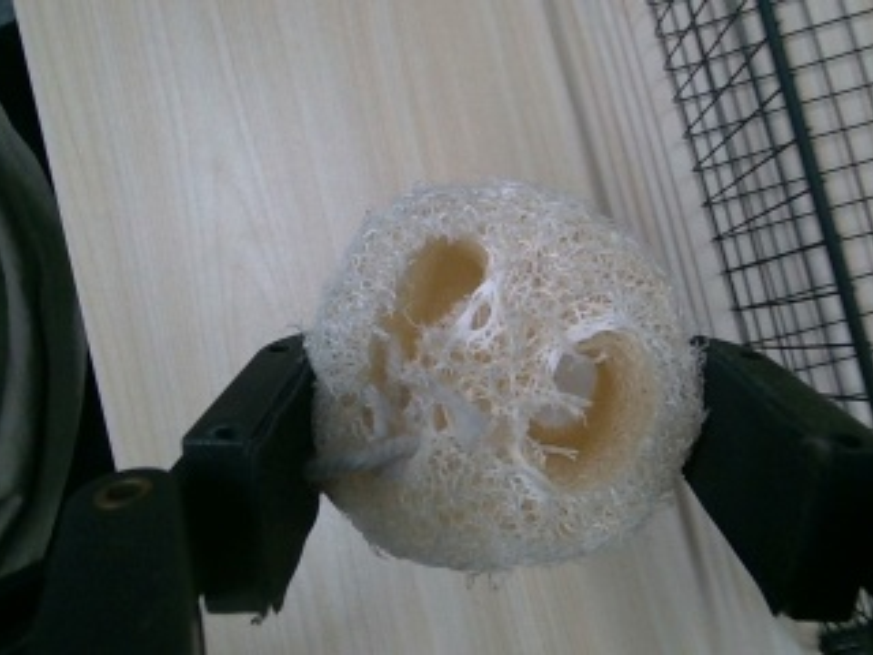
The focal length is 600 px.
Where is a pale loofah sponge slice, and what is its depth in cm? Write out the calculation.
Position in the image: (506, 361)
Edges: (319, 385), (701, 368)
Apparent size = sqrt((701 - 319)^2 + (385 - 368)^2) = 382 px
True size: about 5.0 cm
Distance from the camera = focal length * true size / apparent size = 600 * 5.0 / 382 = 7.9 cm
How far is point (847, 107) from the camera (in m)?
0.212
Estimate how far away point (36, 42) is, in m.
0.242
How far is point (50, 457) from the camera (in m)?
0.314
